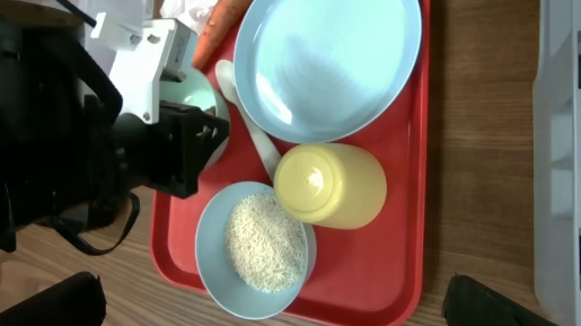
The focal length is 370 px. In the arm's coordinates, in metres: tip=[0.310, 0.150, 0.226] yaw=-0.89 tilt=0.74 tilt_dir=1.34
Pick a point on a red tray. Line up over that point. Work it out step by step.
Red tray: at (411, 239)
Spot straight below the gripper: (411, 237)
Offset right in the image ~ -0.001 m
Offset up in the image ~ -0.002 m
Image right, in the arm's axes = (cos(yaw), sin(yaw)) = (cos(-0.89), sin(-0.89)) = (0.629, -0.777)
Image up, in the arm's axes = (-sin(yaw), cos(yaw)) = (0.777, 0.629)
Move = offset right * image right + offset up * image up = -0.001 * (0.629, -0.777) + (-0.002) * (0.777, 0.629) = (-0.002, 0.000) m
Target = tip + move = (0.310, 0.150) + (-0.002, 0.000) = (0.308, 0.150) m
Distance to move = sqrt((-0.002)**2 + 0.000**2) = 0.002 m
Already lined up (within 0.02 m)? 0.002 < 0.02, so yes
